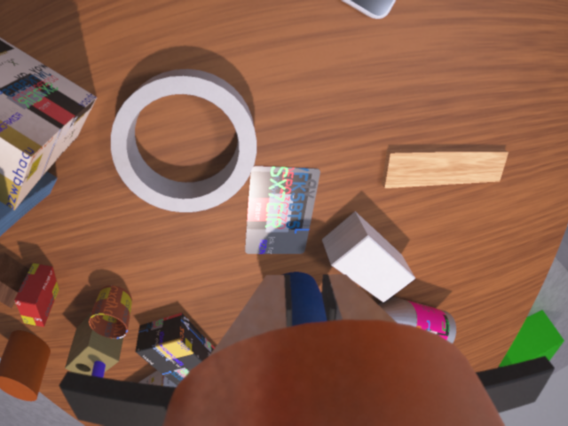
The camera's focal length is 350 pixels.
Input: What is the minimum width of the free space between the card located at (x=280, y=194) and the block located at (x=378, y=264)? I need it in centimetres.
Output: 1.4 cm
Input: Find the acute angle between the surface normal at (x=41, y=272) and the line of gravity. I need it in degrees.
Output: 90°
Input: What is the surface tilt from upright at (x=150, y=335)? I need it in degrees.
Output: 0°
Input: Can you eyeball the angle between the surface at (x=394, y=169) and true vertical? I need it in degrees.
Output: 90°
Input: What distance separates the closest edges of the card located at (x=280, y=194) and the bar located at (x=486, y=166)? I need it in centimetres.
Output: 5.5 cm
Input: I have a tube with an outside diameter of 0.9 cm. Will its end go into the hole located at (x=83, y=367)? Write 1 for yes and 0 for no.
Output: 1
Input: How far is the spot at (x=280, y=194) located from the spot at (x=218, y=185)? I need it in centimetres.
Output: 5.6 cm
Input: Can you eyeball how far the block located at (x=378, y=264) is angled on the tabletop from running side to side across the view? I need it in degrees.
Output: 45°
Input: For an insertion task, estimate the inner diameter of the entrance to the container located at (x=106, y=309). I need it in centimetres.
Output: 3.7 cm
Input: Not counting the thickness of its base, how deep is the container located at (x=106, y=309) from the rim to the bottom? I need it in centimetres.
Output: 3.5 cm
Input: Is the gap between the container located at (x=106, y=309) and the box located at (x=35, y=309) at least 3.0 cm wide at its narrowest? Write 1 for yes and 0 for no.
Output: 1
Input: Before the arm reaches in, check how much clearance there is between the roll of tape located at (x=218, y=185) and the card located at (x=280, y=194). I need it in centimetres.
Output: 0.6 cm
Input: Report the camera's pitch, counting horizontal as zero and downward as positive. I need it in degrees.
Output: 55°
